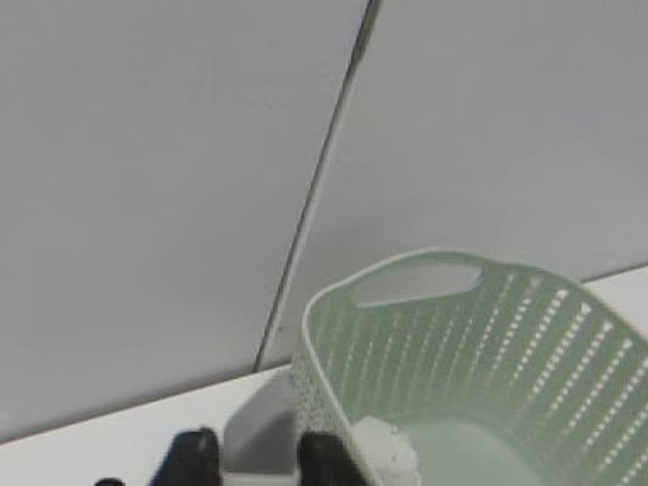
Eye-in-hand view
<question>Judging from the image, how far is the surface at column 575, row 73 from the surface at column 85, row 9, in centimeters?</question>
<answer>The Euclidean distance from the surface at column 575, row 73 to the surface at column 85, row 9 measures 24.2 cm.</answer>
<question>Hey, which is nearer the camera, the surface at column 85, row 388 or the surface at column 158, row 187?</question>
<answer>Of the surface at column 85, row 388 and the surface at column 158, row 187, the shallower in depth is the surface at column 158, row 187.</answer>
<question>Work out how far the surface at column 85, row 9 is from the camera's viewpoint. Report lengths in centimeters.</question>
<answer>In camera coordinates, the surface at column 85, row 9 has a depth of 23.9 cm.</answer>
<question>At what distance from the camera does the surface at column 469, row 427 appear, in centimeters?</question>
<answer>The range from the camera to the surface at column 469, row 427 is 40.8 cm.</answer>
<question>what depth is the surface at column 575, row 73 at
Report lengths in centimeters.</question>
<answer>Along the camera's viewing axis, the surface at column 575, row 73 is 39.9 cm out.</answer>
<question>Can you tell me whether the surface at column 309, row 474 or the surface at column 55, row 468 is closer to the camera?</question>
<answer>Of the surface at column 309, row 474 and the surface at column 55, row 468, the shallower in depth is the surface at column 309, row 474.</answer>
